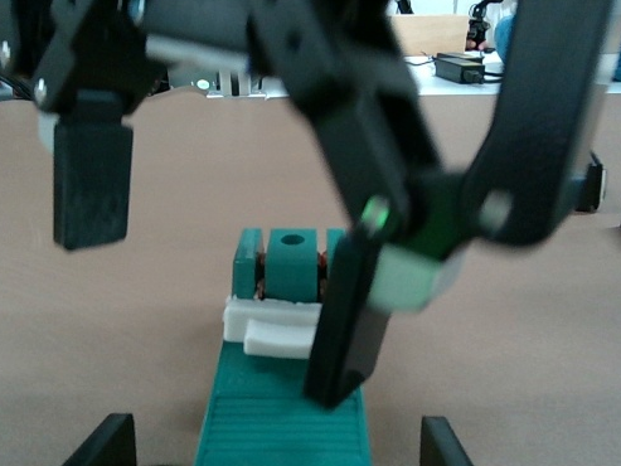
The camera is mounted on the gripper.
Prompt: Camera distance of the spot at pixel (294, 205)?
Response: 33.9 centimetres

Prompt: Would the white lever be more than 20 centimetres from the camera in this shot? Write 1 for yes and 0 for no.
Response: 0

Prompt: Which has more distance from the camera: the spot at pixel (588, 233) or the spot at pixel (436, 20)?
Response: the spot at pixel (436, 20)

